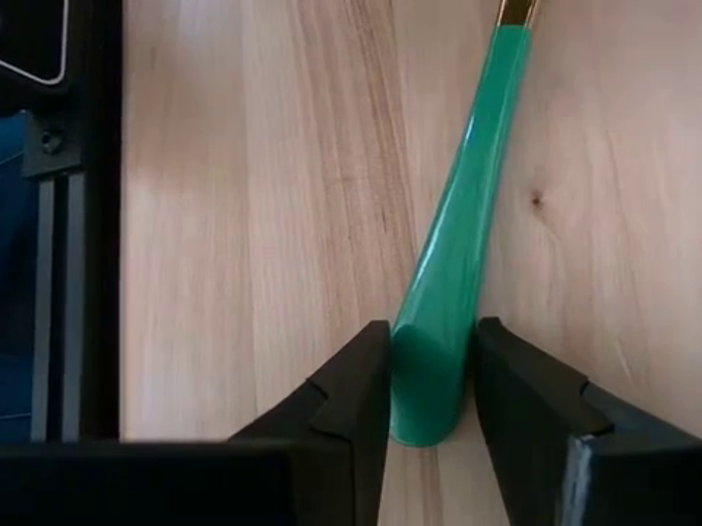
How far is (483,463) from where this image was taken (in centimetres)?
9.8

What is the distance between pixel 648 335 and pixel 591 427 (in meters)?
0.047

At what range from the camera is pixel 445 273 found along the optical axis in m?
0.099

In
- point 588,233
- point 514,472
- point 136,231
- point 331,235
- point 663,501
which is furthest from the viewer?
point 136,231

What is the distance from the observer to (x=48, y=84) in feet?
0.494

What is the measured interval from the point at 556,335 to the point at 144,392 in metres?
0.108

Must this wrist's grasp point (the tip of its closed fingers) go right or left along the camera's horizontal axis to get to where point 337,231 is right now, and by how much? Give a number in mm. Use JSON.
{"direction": "left", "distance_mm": 23}

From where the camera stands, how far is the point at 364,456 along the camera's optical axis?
0.196 feet

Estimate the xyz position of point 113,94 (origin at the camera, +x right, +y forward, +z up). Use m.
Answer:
(-0.073, 0.154, 0.052)

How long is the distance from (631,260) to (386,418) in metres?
0.061

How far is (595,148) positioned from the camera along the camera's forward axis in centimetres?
10.2

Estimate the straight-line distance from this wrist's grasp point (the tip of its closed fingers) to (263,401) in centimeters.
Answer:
4.6

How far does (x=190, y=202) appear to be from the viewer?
0.138 m

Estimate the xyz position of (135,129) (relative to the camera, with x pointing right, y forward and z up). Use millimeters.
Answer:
(-64, 149, 40)

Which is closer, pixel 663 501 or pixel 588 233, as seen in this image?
pixel 663 501

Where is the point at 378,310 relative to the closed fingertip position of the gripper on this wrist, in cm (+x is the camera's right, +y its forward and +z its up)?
(-1.3, 0.7, 0.7)

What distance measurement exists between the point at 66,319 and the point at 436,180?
0.112 metres

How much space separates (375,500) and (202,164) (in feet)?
0.332

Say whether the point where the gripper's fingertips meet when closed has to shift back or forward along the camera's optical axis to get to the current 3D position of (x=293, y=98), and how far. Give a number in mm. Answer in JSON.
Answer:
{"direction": "forward", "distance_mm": 23}

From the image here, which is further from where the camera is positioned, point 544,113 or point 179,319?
point 179,319

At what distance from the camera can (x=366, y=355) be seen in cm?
8.3

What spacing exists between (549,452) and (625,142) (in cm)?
7.1

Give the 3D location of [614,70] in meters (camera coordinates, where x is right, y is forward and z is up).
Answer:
(0.059, 0.103, 0.043)

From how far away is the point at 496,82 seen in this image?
10.4 cm

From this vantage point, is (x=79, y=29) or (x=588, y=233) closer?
(x=588, y=233)

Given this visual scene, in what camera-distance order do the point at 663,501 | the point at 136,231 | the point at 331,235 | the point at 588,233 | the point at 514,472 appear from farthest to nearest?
the point at 136,231 → the point at 331,235 → the point at 588,233 → the point at 514,472 → the point at 663,501

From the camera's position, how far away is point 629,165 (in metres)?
0.099
